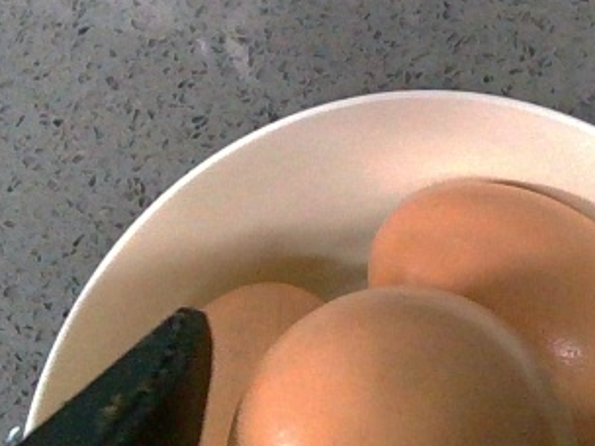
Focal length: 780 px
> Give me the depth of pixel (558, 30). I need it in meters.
0.182 meters
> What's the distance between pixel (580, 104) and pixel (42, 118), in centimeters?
13.3 centimeters
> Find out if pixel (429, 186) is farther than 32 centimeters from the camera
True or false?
False
